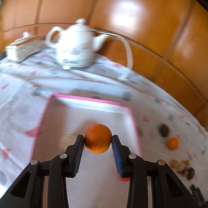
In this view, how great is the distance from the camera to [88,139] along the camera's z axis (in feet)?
0.336

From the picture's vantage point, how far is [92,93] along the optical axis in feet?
0.873

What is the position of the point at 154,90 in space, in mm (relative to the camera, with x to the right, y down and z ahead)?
(222, -63, 394)

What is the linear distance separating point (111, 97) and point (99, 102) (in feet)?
0.227

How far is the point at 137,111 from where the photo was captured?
0.277 m

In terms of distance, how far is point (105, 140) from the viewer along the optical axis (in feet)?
0.342

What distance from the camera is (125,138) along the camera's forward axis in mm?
202

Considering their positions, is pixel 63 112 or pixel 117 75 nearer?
pixel 63 112

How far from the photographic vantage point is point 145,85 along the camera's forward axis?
0.402m

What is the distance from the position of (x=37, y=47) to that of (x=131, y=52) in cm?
45.2

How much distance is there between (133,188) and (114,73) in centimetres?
39.2

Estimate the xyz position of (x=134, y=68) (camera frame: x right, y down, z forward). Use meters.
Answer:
(0.138, -0.164, 0.415)

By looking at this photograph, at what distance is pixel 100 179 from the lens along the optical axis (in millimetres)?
131

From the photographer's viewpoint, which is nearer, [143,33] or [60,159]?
[60,159]

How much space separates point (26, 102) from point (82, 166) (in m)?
0.196

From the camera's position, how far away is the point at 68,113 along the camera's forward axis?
201 millimetres

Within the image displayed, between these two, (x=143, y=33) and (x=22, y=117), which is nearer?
(x=22, y=117)
